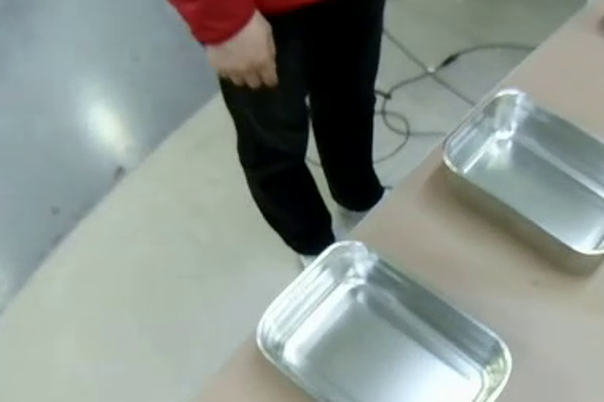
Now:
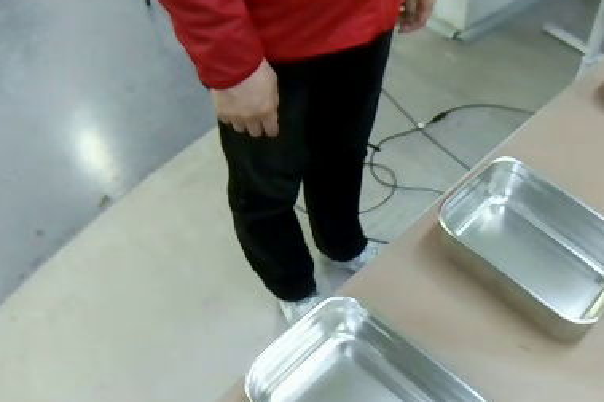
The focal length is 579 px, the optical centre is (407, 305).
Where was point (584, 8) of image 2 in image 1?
out of view
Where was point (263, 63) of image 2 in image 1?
[255, 15]
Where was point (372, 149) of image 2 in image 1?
[382, 96]
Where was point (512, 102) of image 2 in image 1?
[522, 41]
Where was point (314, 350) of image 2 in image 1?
[325, 297]
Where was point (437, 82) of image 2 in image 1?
[444, 26]
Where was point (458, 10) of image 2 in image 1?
out of view
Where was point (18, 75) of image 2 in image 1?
[21, 58]
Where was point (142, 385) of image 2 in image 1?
[169, 350]
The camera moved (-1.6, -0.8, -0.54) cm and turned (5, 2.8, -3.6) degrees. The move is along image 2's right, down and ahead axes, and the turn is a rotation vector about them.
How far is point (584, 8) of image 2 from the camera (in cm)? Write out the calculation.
Match in image 1: out of view, so can't triangulate
Depth by eye ≈ 243.1 cm
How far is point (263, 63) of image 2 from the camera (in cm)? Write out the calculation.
Match in image 1: (255, 15)
Lens distortion: too large to triangulate
Depth by eye ≈ 71.9 cm
